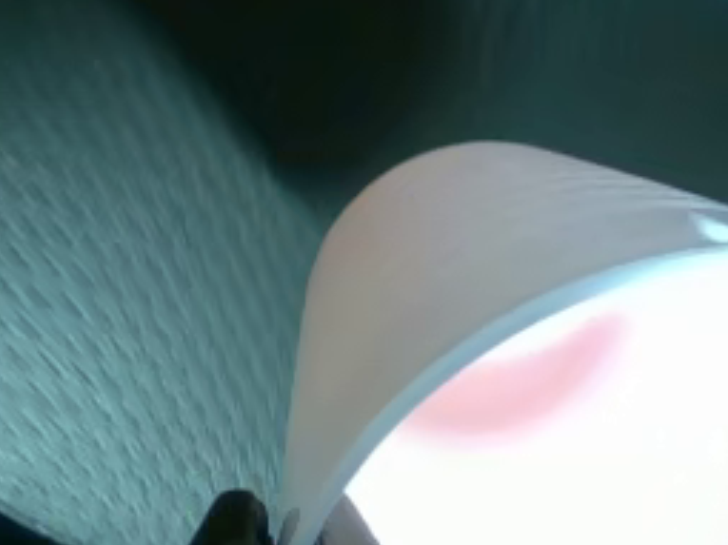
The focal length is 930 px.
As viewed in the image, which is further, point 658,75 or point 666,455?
point 658,75

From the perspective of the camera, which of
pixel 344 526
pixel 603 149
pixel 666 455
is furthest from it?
pixel 603 149

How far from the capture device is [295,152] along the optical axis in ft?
0.648

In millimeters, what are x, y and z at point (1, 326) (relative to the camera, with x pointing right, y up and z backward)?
(-73, -11, -182)

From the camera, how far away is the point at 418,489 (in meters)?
0.150

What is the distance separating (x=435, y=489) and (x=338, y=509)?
0.066 meters

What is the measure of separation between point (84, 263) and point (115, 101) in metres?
0.034

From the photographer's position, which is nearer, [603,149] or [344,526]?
[344,526]

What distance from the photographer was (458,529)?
0.485ft

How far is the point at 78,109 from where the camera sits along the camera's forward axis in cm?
17.7

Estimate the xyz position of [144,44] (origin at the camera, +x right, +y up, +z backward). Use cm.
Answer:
(-4.4, 4.5, -17.9)

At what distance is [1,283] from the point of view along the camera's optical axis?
180 millimetres

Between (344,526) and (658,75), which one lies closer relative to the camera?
(344,526)

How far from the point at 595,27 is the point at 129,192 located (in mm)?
115

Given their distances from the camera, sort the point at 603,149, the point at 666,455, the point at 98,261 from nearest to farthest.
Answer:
the point at 666,455 → the point at 98,261 → the point at 603,149

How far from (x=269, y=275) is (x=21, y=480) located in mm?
68

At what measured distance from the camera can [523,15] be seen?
211 millimetres

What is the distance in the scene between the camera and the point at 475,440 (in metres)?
0.156

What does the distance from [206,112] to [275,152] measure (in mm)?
17

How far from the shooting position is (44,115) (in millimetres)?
174

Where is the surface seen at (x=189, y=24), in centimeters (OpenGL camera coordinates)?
(-3.5, 5.0, -18.1)

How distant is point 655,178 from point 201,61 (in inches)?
4.72

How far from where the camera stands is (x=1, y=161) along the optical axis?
173 mm
